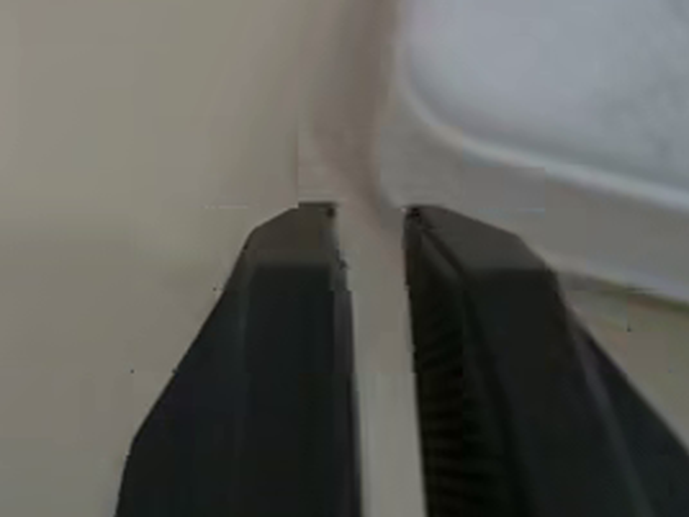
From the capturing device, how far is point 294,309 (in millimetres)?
73

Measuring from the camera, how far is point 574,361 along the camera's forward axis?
0.071 m

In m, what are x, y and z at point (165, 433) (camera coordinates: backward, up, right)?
(-0.067, -0.011, -0.012)

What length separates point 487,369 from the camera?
2.71 inches

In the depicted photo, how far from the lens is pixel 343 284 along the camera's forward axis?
0.254ft

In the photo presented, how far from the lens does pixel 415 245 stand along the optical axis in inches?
3.44

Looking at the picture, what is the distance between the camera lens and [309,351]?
0.228 feet

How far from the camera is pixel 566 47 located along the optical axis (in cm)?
12.3

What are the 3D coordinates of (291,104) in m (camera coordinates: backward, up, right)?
(-0.157, 0.024, -0.008)

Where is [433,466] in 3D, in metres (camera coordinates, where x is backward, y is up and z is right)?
(-0.079, -0.016, 0.007)

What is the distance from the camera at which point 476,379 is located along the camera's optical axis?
0.069 metres

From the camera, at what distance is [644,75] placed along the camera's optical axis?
0.400ft
